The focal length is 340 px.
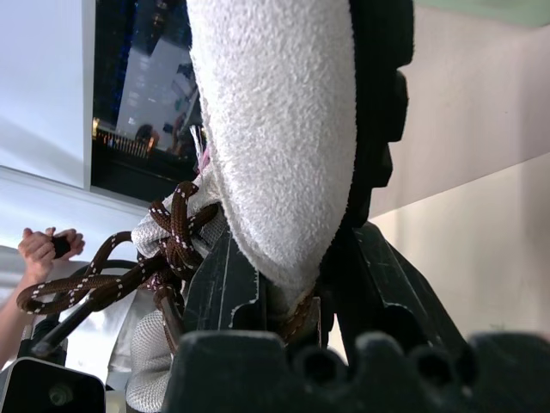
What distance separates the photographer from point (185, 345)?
0.185 feet

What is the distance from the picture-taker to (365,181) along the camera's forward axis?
69 mm

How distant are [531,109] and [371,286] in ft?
0.79

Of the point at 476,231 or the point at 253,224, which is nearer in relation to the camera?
the point at 253,224

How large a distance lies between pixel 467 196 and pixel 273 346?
24.7 centimetres

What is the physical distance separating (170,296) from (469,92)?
294 mm

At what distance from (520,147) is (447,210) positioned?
6.5 centimetres

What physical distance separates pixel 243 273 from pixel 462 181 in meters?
0.25

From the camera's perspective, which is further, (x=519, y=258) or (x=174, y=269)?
(x=519, y=258)

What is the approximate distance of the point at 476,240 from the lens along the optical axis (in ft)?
0.78

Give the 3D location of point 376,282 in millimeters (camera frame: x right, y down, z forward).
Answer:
(20, 15, 64)

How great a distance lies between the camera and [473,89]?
0.28 meters

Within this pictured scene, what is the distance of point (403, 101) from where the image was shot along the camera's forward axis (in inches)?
2.67

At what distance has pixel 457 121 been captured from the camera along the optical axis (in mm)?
284

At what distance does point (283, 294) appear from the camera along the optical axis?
0.07 meters

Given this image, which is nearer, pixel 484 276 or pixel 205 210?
pixel 205 210

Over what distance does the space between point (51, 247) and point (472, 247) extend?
97.4 cm

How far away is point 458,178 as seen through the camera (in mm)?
267

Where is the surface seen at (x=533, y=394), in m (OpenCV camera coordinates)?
(0.039, 0.028, 0.050)

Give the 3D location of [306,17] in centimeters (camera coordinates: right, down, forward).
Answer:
(0.6, -3.0, 5.4)

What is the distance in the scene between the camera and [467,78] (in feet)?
0.94

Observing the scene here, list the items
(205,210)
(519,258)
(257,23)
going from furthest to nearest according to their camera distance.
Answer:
1. (519,258)
2. (205,210)
3. (257,23)

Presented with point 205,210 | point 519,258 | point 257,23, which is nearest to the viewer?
point 257,23
